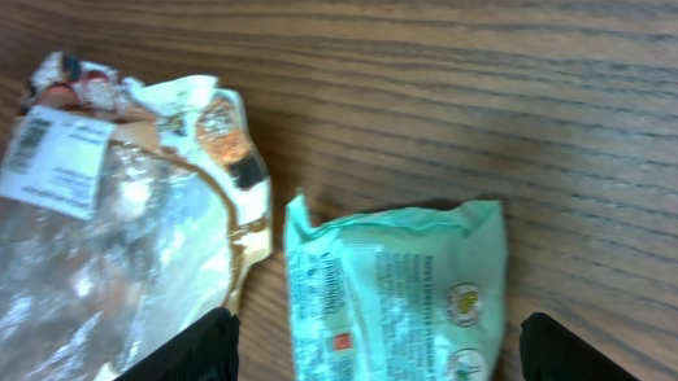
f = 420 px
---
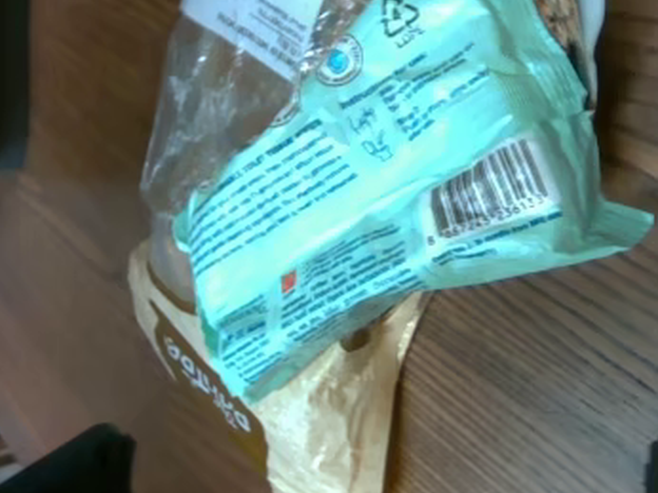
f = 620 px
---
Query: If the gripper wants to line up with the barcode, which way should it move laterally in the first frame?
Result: left
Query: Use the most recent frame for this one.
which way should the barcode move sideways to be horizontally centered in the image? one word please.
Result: left
